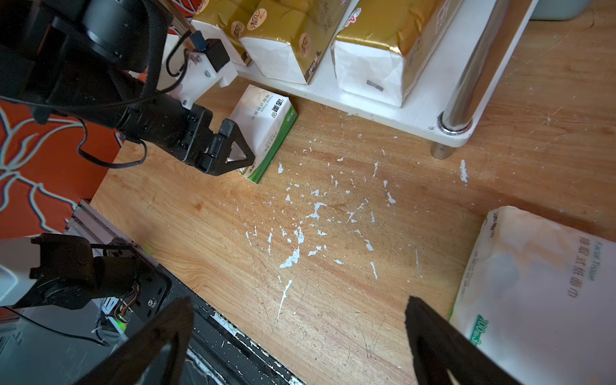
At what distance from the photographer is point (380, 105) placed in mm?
262

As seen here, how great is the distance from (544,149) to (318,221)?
0.278 meters

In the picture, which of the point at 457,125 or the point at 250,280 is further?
the point at 250,280

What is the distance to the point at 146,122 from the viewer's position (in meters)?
0.214

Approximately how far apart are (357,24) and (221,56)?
0.160m

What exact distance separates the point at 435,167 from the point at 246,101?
0.302 meters

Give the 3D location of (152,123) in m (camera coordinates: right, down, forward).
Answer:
(-0.151, -0.061, 0.219)

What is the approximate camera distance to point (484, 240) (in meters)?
0.217

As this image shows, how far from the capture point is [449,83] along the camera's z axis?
24.1 centimetres

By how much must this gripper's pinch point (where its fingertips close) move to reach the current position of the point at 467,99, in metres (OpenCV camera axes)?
(0.141, -0.120, 0.088)

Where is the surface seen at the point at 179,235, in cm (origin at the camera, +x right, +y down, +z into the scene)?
(-22.8, 8.4, 40.2)

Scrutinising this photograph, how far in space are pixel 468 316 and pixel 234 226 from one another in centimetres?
31.7

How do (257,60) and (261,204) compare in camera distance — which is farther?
(261,204)

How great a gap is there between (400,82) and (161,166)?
1.626ft

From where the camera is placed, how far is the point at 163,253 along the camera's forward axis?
40.1 cm

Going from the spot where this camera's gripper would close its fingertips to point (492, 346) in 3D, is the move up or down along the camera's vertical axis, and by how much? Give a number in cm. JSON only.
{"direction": "down", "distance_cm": 6.8}

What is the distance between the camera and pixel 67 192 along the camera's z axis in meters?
0.538

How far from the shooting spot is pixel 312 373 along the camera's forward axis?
259 millimetres

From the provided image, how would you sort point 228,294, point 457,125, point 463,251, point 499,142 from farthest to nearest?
point 228,294 → point 499,142 → point 463,251 → point 457,125

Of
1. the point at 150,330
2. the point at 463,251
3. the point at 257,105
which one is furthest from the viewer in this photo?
the point at 257,105

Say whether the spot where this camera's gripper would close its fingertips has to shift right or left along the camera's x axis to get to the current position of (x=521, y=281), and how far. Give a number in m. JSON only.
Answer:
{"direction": "right", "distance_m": 0.181}

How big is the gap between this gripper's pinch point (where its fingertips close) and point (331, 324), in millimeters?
206

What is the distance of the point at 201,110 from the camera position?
0.829ft

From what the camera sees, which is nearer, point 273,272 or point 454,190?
point 454,190

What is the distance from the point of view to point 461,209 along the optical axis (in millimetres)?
257

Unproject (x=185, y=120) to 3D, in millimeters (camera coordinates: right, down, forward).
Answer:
(-133, -72, 246)

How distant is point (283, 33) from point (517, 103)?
0.303 m
